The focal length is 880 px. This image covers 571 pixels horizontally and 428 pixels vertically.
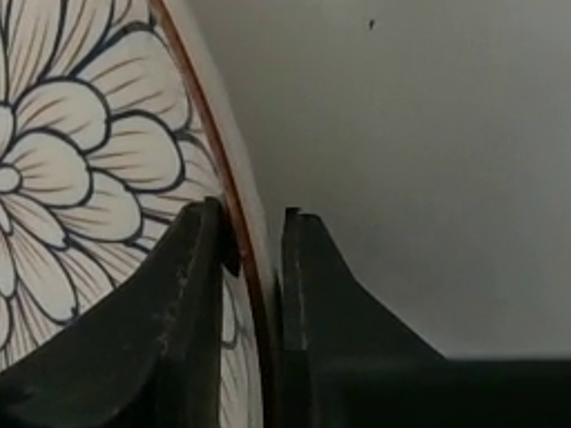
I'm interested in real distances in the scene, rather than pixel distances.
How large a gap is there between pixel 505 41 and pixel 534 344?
46mm

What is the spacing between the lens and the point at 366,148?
137 millimetres

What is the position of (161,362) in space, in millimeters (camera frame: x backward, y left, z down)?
(-85, 12, 14)

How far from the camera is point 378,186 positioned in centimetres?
13.8

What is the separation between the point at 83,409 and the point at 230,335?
0.274 ft

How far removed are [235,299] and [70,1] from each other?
0.212 ft

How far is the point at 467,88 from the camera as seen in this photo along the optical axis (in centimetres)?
12.4

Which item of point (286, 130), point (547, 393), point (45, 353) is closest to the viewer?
point (547, 393)

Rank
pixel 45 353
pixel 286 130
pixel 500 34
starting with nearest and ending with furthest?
1. pixel 45 353
2. pixel 500 34
3. pixel 286 130

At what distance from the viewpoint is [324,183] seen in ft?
0.473

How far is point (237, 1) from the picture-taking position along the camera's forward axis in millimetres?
141

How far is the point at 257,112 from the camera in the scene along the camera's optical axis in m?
0.148

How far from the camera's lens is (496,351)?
0.453 feet

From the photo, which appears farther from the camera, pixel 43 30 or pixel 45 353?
pixel 43 30

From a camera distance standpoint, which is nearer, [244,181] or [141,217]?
[244,181]

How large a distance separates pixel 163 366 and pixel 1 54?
0.385ft

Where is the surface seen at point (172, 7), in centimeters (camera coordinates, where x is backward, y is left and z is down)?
(-14.5, 1.9, -3.5)

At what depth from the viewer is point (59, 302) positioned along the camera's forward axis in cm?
19.8

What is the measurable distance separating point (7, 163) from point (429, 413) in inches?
6.79

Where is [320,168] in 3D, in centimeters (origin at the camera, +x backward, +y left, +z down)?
(-14.4, -0.6, -0.8)

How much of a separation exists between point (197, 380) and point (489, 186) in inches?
2.09

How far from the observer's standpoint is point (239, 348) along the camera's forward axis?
15.5 centimetres
